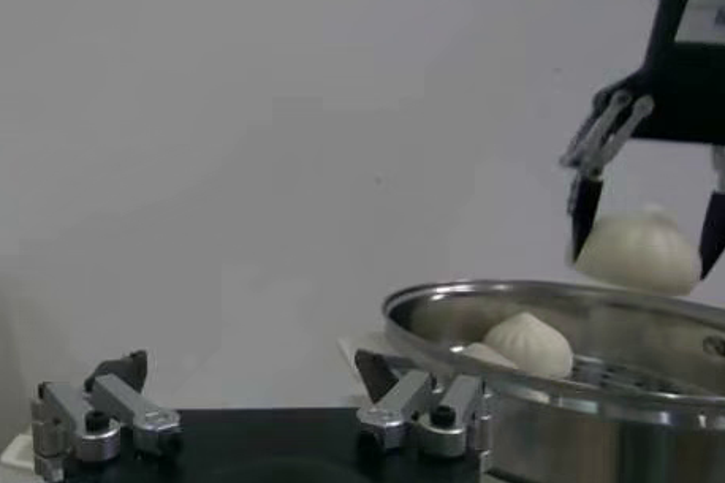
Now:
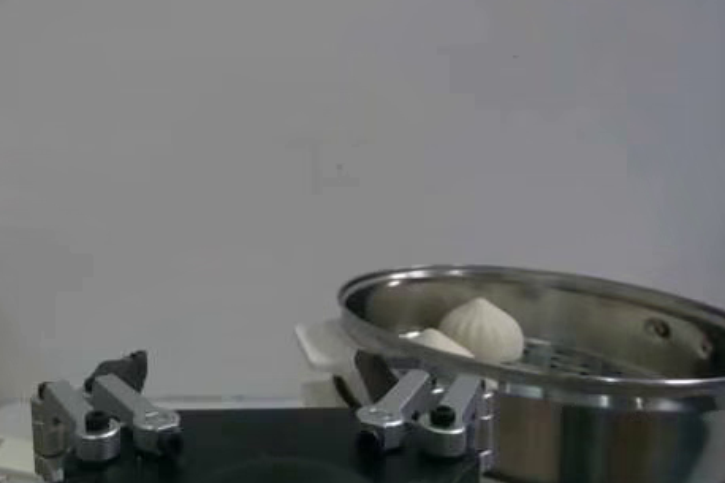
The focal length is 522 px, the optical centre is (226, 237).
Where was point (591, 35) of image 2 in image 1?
[639, 46]
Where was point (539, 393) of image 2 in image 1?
[593, 408]
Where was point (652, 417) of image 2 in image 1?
[714, 436]
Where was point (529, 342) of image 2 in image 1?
[579, 359]
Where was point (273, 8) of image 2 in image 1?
[313, 24]
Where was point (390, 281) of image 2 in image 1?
[434, 294]
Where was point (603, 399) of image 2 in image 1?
[662, 416]
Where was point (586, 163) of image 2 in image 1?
[635, 177]
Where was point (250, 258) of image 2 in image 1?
[289, 271]
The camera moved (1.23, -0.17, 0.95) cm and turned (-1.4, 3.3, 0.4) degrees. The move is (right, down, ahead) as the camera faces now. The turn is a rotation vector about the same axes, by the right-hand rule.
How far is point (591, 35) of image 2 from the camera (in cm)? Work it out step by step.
Match in image 1: (639, 46)
Lens distortion: small
With the camera's turn undone = (639, 46) rotated by (1.4, -3.3, -0.4) degrees = (594, 37)
Parallax in x = 594 - 591 = 3 px, too small to triangulate
Depth by eye: about 64.9 cm
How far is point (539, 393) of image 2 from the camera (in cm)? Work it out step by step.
Match in image 1: (593, 408)
Lens distortion: small
With the camera's turn undone = (593, 408) rotated by (1.4, -3.3, -0.4) degrees = (548, 386)
Parallax in x = 548 - 539 = 9 px, too small to triangulate
Depth by eye: about 28.9 cm
